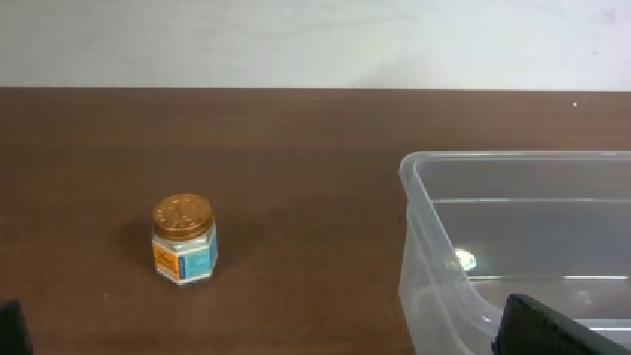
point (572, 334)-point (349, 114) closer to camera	Point (572, 334)
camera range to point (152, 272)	13.5 inches
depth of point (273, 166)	18.6 inches
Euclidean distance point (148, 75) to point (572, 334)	23.9 inches
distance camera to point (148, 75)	23.9 inches
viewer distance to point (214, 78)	24.4 inches
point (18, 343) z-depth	3.5 inches
